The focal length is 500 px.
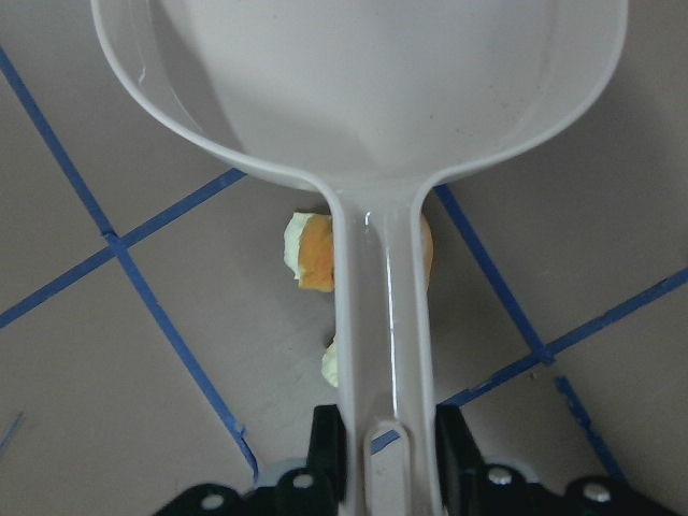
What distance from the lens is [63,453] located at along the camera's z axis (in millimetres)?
408

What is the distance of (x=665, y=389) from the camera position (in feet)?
1.255

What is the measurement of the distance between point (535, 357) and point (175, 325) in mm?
282

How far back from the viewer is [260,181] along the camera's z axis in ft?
1.254

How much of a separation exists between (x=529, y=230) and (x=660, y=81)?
5.63 inches

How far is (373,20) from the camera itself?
222 millimetres

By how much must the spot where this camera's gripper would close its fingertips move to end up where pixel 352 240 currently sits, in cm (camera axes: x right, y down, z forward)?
(-1.1, -6.4, 0.1)

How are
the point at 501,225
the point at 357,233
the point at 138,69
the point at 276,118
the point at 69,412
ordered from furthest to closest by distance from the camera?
the point at 69,412 > the point at 501,225 > the point at 276,118 > the point at 138,69 > the point at 357,233

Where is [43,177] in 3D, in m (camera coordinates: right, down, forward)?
(-0.237, -0.064, 0.389)

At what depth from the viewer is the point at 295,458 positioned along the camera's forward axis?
40.0 cm

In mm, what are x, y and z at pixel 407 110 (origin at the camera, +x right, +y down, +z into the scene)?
(28, -68, 228)

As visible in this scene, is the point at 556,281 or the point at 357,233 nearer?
the point at 357,233

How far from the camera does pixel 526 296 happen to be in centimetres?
38.1

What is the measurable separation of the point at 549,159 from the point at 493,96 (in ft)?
0.552

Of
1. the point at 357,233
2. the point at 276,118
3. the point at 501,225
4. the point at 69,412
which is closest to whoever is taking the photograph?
the point at 357,233

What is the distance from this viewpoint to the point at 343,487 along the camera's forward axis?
0.439 ft

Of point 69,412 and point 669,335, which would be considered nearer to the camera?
point 669,335

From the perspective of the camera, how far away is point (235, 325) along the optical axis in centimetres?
39.3

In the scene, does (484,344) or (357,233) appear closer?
(357,233)

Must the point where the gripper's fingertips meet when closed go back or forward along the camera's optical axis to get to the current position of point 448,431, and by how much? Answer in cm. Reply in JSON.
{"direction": "back", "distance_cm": 2.2}

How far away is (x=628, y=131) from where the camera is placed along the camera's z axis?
14.48 inches

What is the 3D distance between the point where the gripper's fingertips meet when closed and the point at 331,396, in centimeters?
24.0

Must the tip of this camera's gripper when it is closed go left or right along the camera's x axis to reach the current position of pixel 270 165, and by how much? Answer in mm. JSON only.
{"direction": "left", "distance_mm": 38}

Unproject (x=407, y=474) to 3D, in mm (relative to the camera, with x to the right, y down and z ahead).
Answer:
(18, 64, 147)

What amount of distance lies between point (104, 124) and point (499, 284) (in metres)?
0.327

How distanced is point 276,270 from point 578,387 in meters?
0.251

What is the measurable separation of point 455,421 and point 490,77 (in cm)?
15.7
